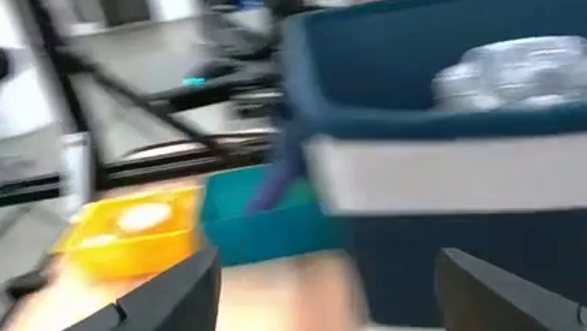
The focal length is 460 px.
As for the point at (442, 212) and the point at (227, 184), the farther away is the point at (227, 184).
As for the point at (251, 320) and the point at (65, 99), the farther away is the point at (65, 99).
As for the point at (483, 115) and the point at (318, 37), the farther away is the point at (318, 37).
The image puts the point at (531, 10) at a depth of 39.9 centimetres.
